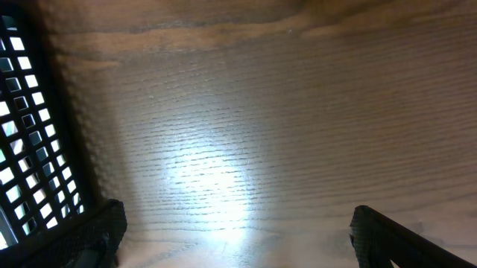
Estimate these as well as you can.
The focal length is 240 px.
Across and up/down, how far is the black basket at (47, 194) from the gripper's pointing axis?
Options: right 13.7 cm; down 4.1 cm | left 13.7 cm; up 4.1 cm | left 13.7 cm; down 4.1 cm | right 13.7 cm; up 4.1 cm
left 13.7 cm; down 4.1 cm
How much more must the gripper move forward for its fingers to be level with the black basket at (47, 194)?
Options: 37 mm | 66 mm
66 mm
